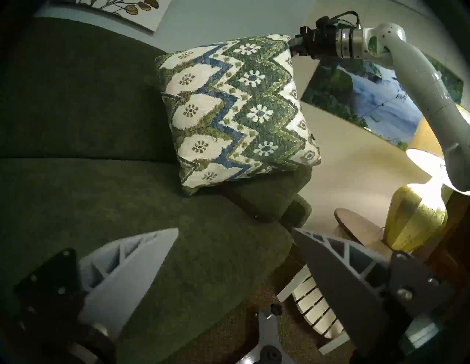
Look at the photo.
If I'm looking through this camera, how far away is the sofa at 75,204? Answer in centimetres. 33.3 cm.
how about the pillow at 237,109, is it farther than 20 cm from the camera Yes.
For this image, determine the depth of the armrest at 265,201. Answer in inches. 22.0 in.
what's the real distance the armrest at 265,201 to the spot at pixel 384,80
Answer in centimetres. 143.6 cm.
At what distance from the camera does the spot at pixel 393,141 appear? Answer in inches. 44.1 in.
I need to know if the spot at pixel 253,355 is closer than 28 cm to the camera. No.
